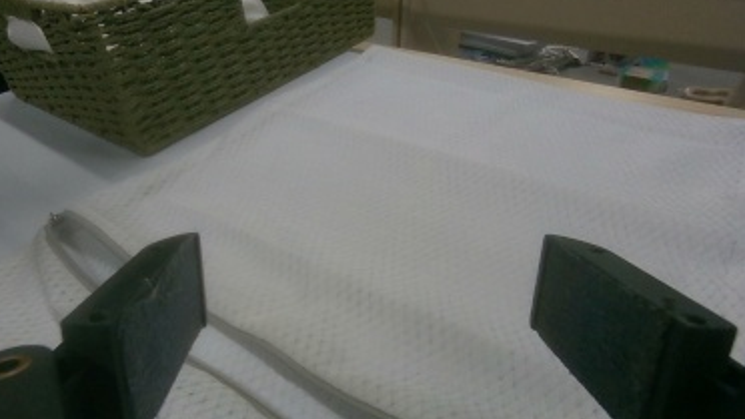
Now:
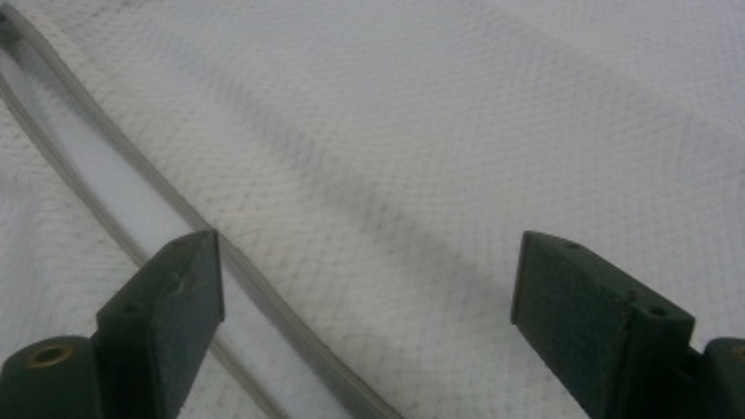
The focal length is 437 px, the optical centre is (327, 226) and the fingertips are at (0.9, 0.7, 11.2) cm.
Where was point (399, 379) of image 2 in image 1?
[409, 404]
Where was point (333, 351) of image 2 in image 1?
[345, 393]
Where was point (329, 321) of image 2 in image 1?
[336, 372]
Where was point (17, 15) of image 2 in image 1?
[76, 215]
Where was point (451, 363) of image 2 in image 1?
[459, 393]
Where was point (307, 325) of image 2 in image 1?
[322, 379]
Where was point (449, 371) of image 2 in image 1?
[457, 398]
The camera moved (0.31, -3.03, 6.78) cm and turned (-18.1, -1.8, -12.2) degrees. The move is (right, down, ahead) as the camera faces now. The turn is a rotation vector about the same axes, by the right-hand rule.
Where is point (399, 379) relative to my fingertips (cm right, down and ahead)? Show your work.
In image 1: (409, 404)
Lens distortion: small
Corrected for the turn = (409, 404) rotated by (18.1, 1.8, 12.2) degrees = (394, 272)
Shift in y = 272 - 379 = -107 px
Pixels from centre = 272 - 226 = 46 px
Depth = (focal length * move down - pixels from centre * move ahead) / shift = (437 * (-3.03) - 46 * 6.78) / (-107) = (-1324.11 - 311.88) / (-107) = -1635.99 / (-107) = 15.3 cm
Right of the camera = (x - centre x) * depth / focal length = (399 - 327) * 15.3 / 437 = 2.5 cm
Down from the camera = (y - centre y) * depth / focal length = (379 - 226) * 15.3 / 437 = 5.4 cm
Offset = (right, down, depth) - fingertips = (2.5, 5.4, 15.3) - (0.9, 0.7, 11.2) = (1.6, 4.7, 4.1) cm
Between the fingers? no
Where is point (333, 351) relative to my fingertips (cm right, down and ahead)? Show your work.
In image 1: (345, 393)
Lens distortion: small
Corrected for the turn = (345, 393) rotated by (18.1, 1.8, 12.2) degrees = (338, 250)
Shift in y = 250 - 351 = -101 px
Pixels from centre = 250 - 226 = 24 px
Depth = (focal length * move down - pixels from centre * move ahead) / shift = (437 * (-3.03) - 24 * 6.78) / (-101) = (-1324.11 - 162.72) / (-101) = -1486.83 / (-101) = 14.7 cm
Right of the camera = (x - centre x) * depth / focal length = (333 - 327) * 14.7 / 437 = 0.2 cm
Down from the camera = (y - centre y) * depth / focal length = (351 - 226) * 14.7 / 437 = 4.2 cm
Offset = (right, down, depth) - fingertips = (0.2, 4.2, 14.7) - (0.9, 0.7, 11.2) = (-0.7, 3.5, 3.5) cm
Between the fingers? no
